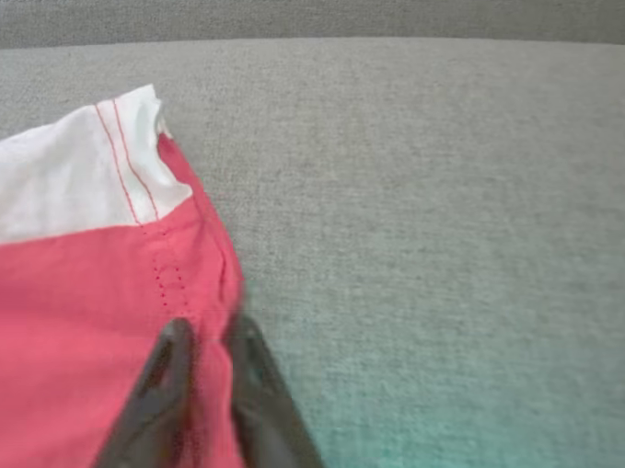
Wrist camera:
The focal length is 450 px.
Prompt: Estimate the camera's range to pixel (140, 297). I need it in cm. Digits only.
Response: 10.0

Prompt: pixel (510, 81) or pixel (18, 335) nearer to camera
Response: pixel (18, 335)

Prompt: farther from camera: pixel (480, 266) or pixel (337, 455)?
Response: pixel (480, 266)

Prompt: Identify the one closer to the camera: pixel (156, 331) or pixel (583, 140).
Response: pixel (156, 331)

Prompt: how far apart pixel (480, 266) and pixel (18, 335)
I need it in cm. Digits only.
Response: 11.1

